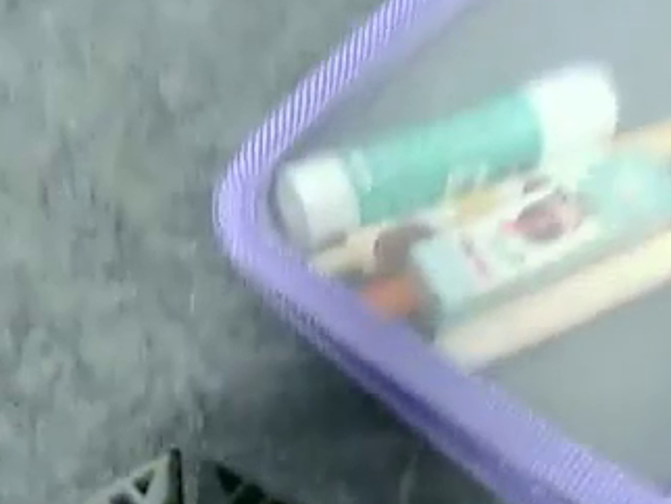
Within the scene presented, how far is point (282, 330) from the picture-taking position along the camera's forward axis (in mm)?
213

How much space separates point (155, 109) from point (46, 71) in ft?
0.096

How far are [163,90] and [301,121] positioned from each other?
1.52 inches

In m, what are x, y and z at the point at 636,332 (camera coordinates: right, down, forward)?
(0.070, 0.019, 0.225)

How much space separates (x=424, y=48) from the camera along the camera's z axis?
0.834 ft

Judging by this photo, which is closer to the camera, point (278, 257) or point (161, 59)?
point (278, 257)

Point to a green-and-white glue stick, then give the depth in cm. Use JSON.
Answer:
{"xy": [451, 148], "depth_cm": 23.1}

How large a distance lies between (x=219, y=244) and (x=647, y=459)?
107mm

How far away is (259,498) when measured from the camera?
12.3 centimetres

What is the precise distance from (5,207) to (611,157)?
147 millimetres

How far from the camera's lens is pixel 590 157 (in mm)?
238

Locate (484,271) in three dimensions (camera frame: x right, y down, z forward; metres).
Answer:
(0.034, 0.005, 0.220)

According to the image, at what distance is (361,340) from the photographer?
0.191m

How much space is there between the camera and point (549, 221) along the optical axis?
8.97 inches

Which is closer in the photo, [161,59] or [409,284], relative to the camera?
[409,284]

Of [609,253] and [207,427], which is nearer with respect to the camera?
[207,427]

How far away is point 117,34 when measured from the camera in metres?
0.244

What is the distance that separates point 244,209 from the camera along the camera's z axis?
0.685ft
